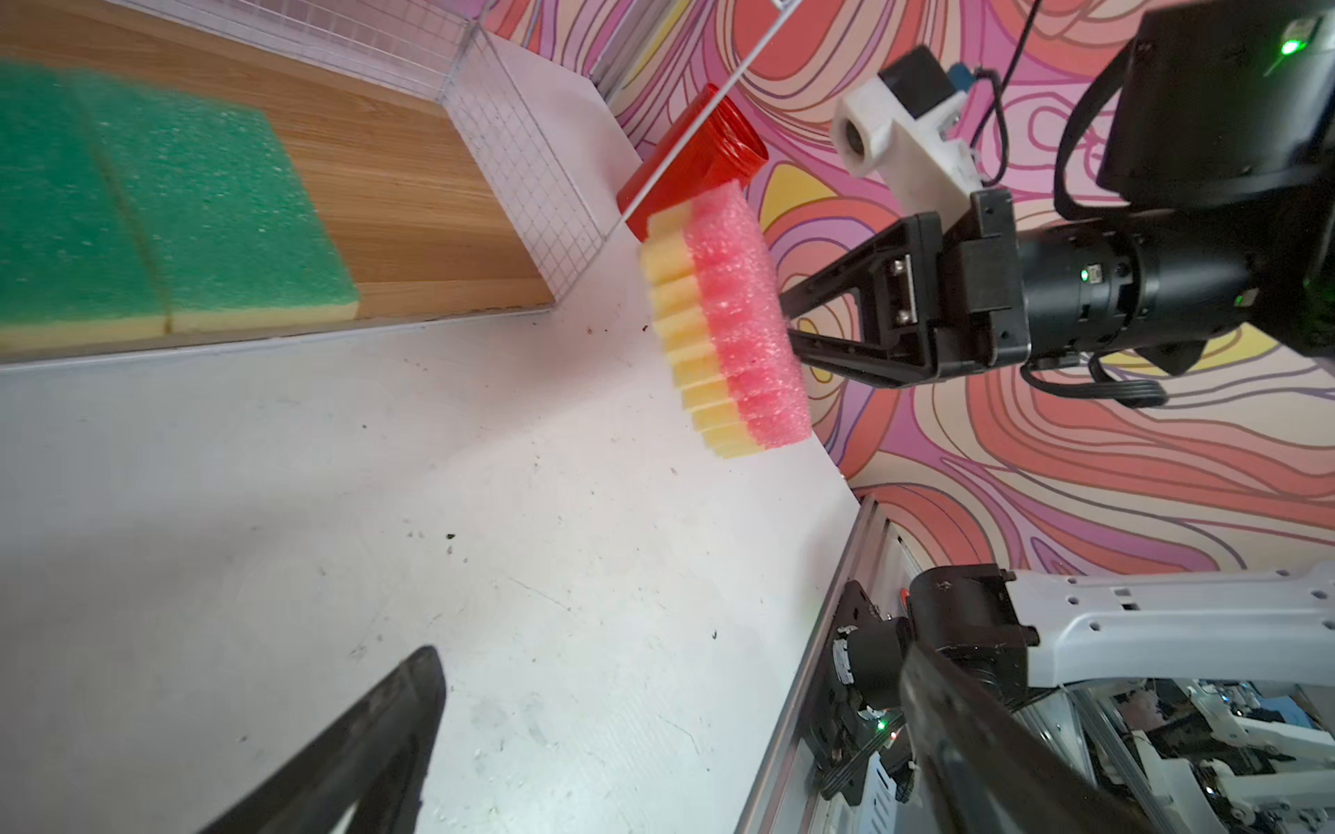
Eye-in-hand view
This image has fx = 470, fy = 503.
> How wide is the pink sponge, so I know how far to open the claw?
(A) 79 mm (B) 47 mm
B
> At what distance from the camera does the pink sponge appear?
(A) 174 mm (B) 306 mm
A
